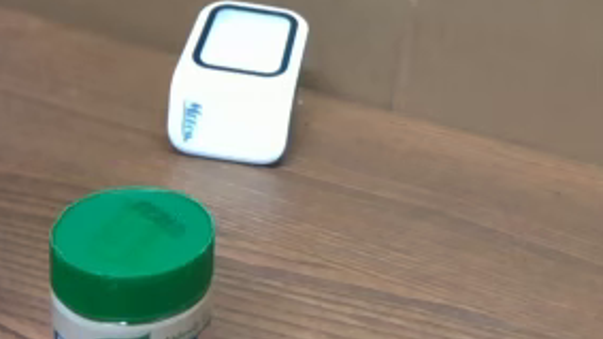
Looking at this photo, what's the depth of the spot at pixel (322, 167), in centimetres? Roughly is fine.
Its depth is about 54 centimetres.

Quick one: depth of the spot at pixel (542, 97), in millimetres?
It's about 594 millimetres away.

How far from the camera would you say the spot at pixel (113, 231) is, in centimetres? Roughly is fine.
It's roughly 29 centimetres from the lens.

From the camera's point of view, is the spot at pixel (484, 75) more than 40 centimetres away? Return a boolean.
True

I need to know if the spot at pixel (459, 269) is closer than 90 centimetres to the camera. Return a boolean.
True

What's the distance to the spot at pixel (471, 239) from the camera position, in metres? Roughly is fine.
Its depth is about 0.47 metres.

